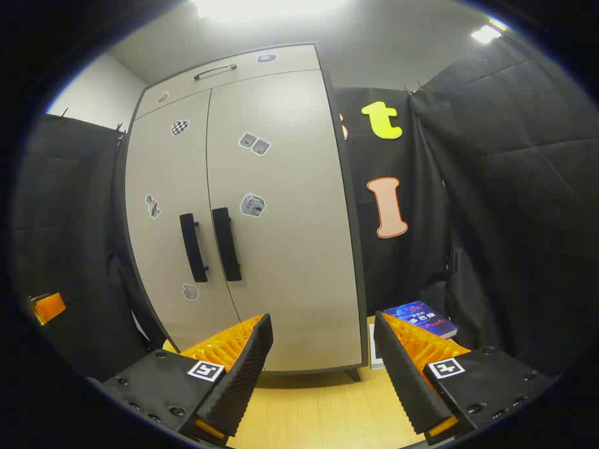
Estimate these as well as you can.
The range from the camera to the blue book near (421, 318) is 549 millimeters.
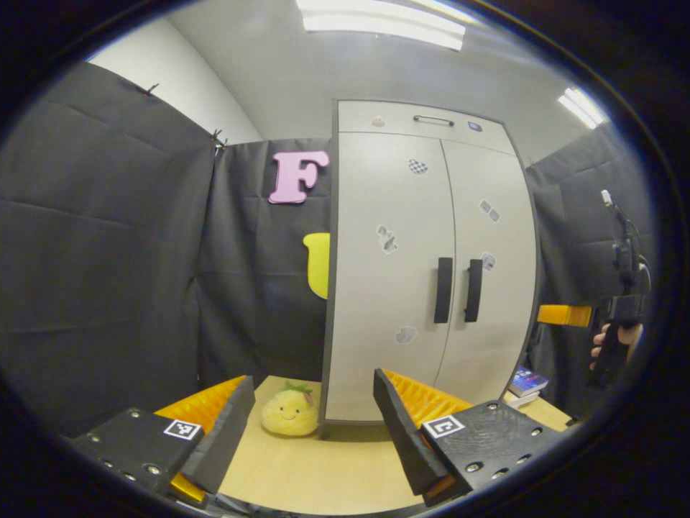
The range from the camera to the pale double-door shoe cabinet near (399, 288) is 479 millimeters.
